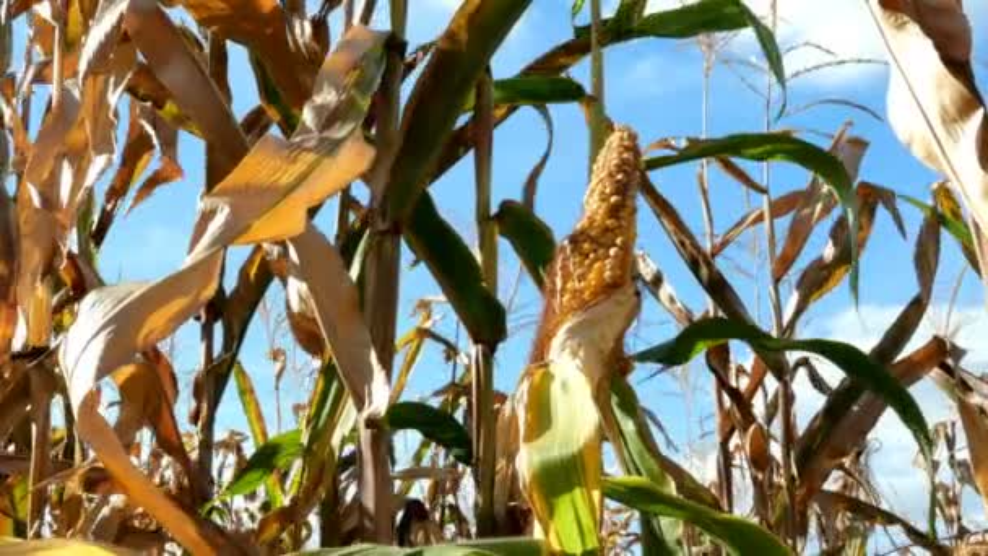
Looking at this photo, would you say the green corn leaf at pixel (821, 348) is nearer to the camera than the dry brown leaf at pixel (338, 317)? No
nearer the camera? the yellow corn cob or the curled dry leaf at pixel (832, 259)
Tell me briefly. The yellow corn cob.
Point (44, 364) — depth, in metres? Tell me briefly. Around 1.346 meters.
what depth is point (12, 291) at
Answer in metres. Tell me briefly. 1.189 meters or so.
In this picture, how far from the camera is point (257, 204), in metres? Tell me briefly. Maybe 1.002 meters.
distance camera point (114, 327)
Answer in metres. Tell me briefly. Estimated at 0.958 meters.
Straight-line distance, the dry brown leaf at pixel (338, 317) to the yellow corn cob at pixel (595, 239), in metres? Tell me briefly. They're about 0.175 meters apart.
